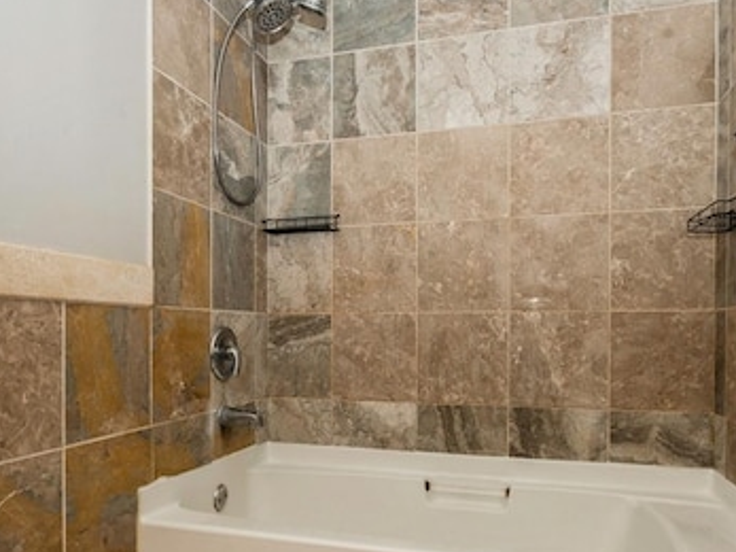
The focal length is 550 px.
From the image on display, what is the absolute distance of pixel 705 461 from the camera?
1835mm

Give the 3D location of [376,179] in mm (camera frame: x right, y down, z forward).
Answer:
(22, -352, 2181)

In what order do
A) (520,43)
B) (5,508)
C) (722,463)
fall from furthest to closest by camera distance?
(520,43) → (722,463) → (5,508)

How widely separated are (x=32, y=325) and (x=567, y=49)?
189 centimetres

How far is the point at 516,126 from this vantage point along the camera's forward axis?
208 centimetres

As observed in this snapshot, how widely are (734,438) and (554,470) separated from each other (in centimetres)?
53

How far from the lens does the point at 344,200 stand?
220cm

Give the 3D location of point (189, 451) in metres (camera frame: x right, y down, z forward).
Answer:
(-0.57, 0.56, 1.67)

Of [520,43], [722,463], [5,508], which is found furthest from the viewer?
[520,43]

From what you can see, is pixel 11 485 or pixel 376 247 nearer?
pixel 11 485

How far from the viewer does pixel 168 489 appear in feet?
5.02

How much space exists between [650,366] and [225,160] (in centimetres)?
160

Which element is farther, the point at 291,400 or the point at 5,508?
the point at 291,400

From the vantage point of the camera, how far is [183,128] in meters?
1.75

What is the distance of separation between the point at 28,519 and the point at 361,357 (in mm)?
1270

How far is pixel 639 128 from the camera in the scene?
198 centimetres

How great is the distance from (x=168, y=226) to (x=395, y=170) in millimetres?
904

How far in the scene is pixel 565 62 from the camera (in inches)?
81.2

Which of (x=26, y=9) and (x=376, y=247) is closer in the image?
(x=26, y=9)

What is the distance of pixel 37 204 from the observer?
1185 millimetres

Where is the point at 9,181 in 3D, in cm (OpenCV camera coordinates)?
(-74, -19, 112)

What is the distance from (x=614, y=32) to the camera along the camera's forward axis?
2040 millimetres

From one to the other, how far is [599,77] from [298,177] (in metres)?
1.12
